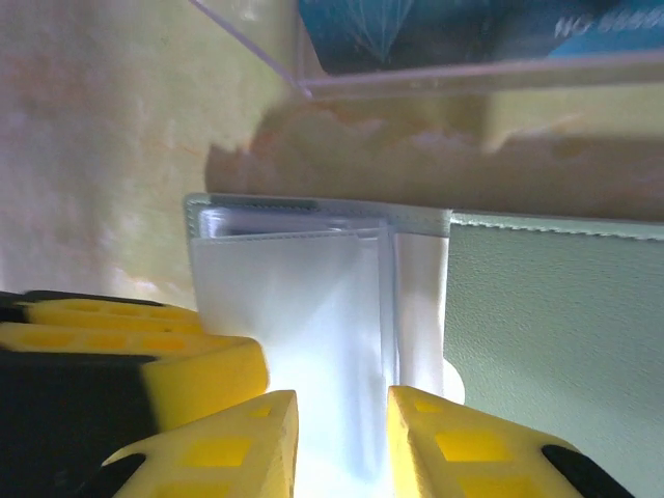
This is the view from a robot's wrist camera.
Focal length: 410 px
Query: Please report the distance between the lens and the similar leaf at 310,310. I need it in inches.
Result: Approximately 4.8in.
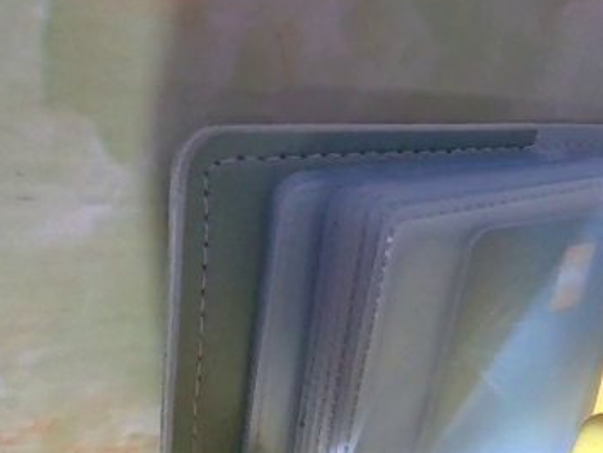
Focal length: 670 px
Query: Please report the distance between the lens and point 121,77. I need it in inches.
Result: Approximately 2.8in.
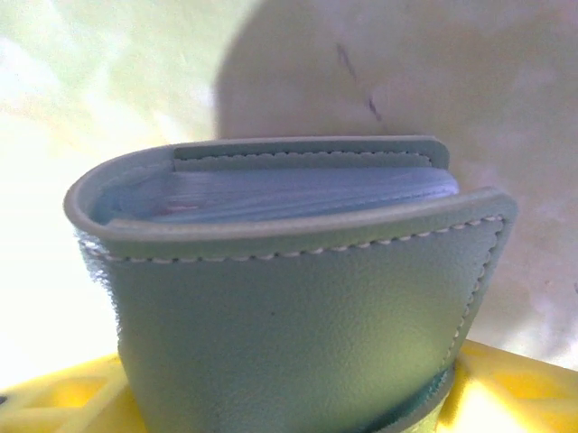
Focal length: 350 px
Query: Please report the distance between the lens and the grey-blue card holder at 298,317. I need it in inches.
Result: Approximately 2.0in.
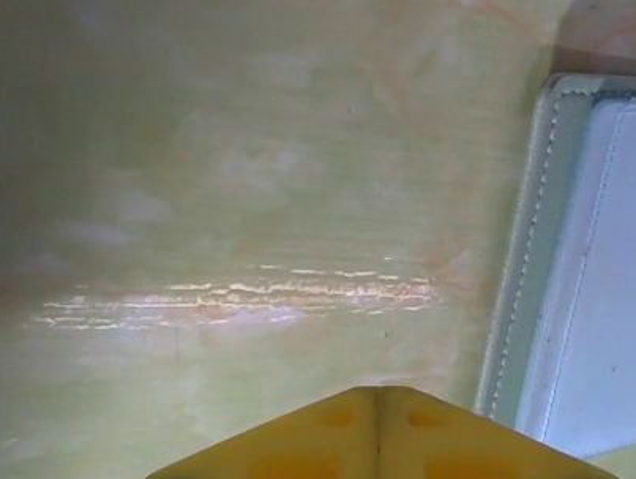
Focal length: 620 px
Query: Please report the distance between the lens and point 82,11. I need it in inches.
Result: Approximately 3.6in.
